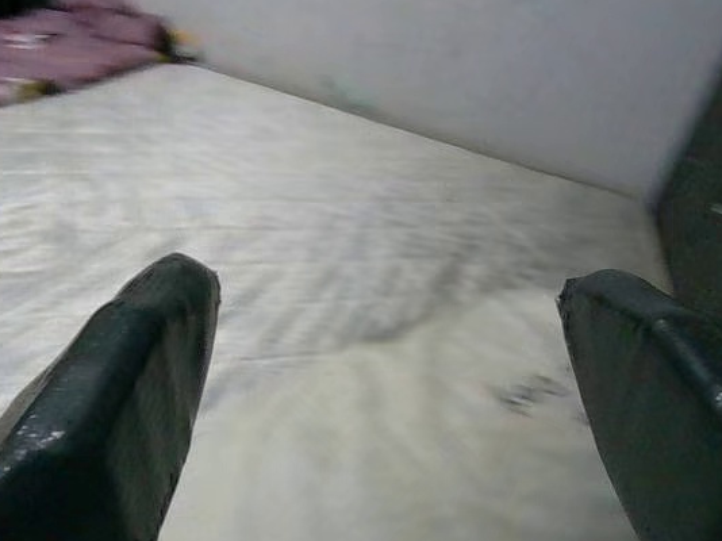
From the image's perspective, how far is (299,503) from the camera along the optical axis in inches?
12.66

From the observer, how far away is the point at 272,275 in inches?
29.80

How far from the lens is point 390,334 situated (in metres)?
0.70

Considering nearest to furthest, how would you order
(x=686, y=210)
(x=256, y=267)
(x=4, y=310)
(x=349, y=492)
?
(x=349, y=492) < (x=4, y=310) < (x=256, y=267) < (x=686, y=210)

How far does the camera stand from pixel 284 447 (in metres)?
0.36

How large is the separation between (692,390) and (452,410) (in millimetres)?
337

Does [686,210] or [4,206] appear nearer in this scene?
[4,206]

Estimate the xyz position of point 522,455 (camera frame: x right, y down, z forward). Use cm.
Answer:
(10.7, 12.2, 36.8)

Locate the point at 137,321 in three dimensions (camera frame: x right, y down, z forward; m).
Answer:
(-0.029, 0.007, 0.070)

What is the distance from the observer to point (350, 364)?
45.0 centimetres

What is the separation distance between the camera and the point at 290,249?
0.82 metres

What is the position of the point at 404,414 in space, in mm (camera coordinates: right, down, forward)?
(30, 100, 386)

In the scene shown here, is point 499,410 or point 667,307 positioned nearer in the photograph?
point 667,307

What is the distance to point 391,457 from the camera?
1.154 ft

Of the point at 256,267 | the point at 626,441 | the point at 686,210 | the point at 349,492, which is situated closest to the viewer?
the point at 626,441

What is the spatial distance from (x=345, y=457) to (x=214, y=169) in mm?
752

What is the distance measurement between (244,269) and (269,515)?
18.65 inches

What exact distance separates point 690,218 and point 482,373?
27.62 inches

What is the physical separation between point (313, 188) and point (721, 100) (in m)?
0.74

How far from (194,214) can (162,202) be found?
59 millimetres

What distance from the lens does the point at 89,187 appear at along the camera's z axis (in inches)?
33.94

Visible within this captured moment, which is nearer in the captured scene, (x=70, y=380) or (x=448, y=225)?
(x=70, y=380)

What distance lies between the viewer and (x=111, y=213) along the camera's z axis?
81.0 centimetres
